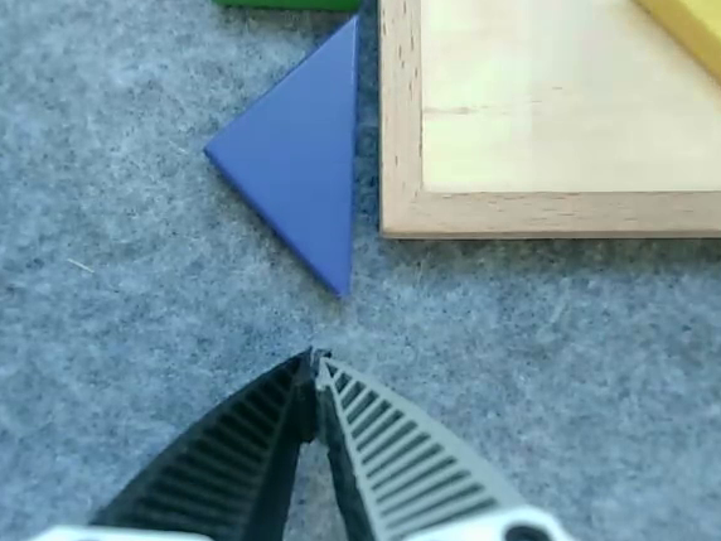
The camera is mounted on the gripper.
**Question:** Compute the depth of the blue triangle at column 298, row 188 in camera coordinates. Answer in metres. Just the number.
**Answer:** 0.127

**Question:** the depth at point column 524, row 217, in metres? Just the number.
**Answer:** 0.129

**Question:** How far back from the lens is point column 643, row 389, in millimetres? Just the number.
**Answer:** 134

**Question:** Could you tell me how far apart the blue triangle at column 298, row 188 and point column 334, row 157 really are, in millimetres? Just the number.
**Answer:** 11

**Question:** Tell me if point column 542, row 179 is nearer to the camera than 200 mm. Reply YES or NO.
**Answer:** YES.

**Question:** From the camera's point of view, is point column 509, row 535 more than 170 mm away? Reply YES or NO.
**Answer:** NO.

